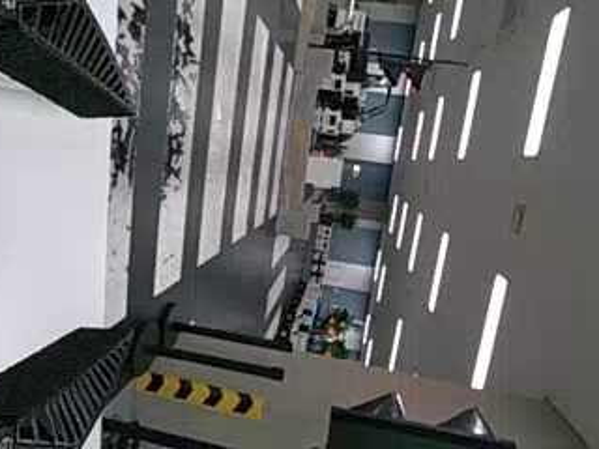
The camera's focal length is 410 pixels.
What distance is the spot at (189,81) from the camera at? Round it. Approximately 257 centimeters.
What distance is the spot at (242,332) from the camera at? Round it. Approximately 541 centimeters.
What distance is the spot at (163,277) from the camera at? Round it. Approximately 264 centimeters.
